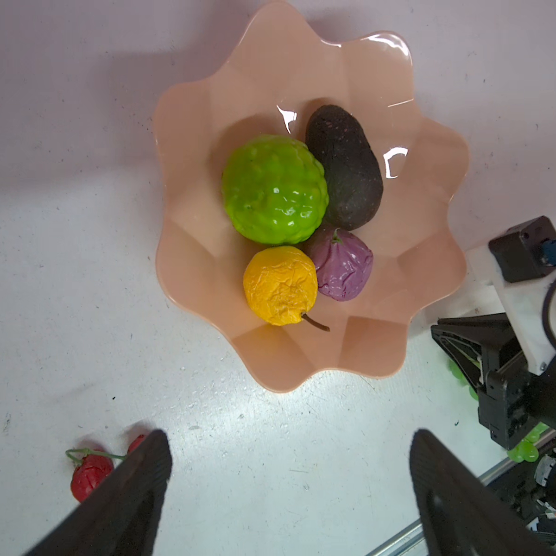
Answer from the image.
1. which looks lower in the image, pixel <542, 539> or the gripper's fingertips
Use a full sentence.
In the image, pixel <542, 539> appears lower than the gripper's fingertips.
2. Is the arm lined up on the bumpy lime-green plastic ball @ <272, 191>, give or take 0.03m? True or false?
false
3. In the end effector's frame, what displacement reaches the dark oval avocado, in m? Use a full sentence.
I can touch the dark oval avocado with my fingertips by moving 0.046m to the right, 0.051m up and 0.178m forward.
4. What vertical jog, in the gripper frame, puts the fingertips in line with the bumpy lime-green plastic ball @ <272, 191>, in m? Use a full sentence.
For the arm to point straight at the bumpy lime-green plastic ball @ <272, 191>, its up/down shift in gripper coordinates is 0.043m up.
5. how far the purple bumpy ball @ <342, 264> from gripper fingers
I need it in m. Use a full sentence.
From the fingertips, the distance to the purple bumpy ball @ <342, 264> comes to 0.155m.
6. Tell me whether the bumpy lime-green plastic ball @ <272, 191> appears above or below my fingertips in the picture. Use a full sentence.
In the picture, the bumpy lime-green plastic ball @ <272, 191> is above the fingertips.
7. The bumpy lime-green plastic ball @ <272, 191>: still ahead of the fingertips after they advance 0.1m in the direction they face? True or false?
true
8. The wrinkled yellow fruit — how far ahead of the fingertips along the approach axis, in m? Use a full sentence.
Ignoring sideways offset, the wrinkled yellow fruit is ahead of the fingertips along the gripper's pointing direction by 0.118m.
